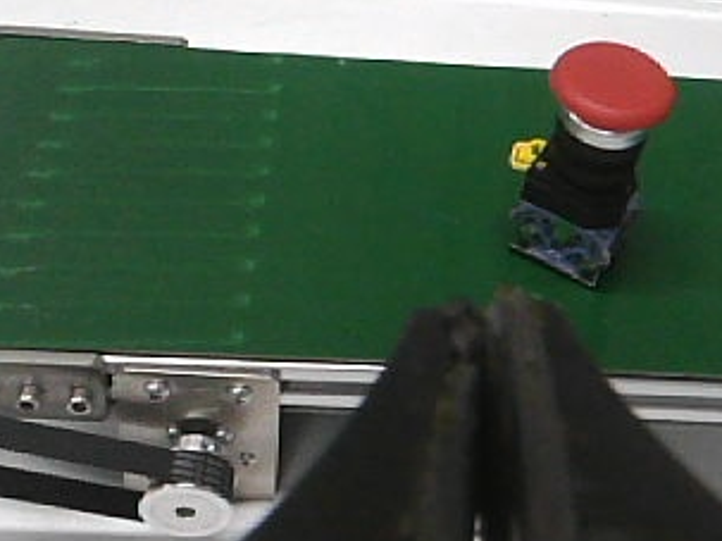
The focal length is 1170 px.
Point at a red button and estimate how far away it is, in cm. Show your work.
Pixel: (613, 89)
Endpoints: (553, 67), (670, 106)
Apparent size = √((670 - 553)² + (106 - 67)²) = 123 px
Physical size ≈ 3.7 cm
Distance from the camera = focal length · physical size / apparent size = 1170 · 3.7 / 123 = 35.2 cm
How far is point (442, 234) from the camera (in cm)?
39.9
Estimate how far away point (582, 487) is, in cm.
8.0
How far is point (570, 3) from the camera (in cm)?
62.9
